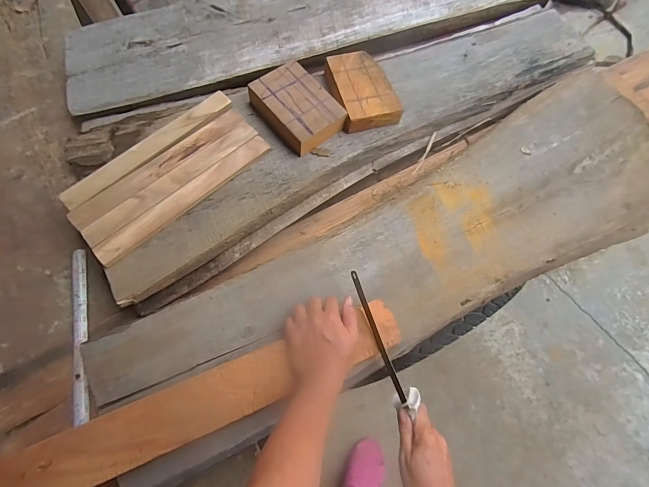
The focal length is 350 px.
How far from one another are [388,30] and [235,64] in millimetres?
344

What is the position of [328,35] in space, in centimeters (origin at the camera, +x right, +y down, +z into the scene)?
(0.9, -45.0, 71.9)

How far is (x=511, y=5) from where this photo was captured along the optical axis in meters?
0.815

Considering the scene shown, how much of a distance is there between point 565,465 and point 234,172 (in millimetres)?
1334

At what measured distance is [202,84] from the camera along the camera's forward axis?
25.78 inches

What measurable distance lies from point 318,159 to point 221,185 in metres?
0.173

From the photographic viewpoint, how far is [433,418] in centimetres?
115.4

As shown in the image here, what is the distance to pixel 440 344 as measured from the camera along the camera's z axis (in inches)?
26.44

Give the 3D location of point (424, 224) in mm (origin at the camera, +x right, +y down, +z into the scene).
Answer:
(172, -34, 599)

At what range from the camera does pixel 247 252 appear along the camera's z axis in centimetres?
57.5

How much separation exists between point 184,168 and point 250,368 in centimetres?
33.3

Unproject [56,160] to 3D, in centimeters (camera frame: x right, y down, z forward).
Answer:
(-48.3, -15.2, 62.0)

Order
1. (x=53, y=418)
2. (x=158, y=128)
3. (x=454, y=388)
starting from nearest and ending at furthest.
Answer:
(x=53, y=418) < (x=158, y=128) < (x=454, y=388)

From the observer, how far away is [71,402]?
0.517 m

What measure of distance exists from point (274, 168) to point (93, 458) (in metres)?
0.462

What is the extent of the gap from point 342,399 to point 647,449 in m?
0.971

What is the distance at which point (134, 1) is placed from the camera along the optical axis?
92.4cm

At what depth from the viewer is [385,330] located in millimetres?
527

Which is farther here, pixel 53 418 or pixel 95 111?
pixel 95 111

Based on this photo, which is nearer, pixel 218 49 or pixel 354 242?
pixel 354 242

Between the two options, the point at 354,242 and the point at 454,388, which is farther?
the point at 454,388

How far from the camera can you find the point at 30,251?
22.58 inches

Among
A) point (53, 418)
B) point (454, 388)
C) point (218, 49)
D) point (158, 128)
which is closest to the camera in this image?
point (53, 418)
